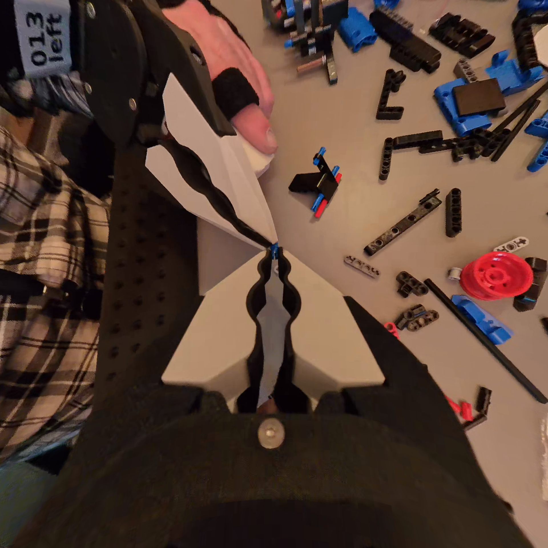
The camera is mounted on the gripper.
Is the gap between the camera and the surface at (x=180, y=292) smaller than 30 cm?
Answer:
Yep
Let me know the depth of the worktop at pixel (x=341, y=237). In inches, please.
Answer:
Approx. 8.0 in
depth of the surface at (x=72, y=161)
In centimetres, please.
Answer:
Approx. 44.3 cm
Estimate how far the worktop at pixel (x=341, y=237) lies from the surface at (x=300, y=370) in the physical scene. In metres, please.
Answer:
Approx. 0.155 m
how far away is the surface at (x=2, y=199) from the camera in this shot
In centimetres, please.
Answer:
Approx. 20.4 cm
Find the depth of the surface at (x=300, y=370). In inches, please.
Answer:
Approx. 2.8 in
